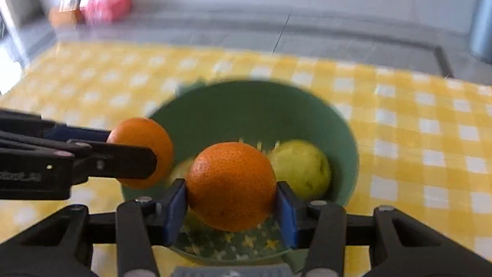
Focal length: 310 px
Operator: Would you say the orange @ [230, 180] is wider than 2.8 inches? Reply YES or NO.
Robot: NO
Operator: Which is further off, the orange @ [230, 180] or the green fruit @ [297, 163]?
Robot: green fruit
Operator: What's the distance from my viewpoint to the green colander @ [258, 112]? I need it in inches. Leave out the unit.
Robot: 12.9
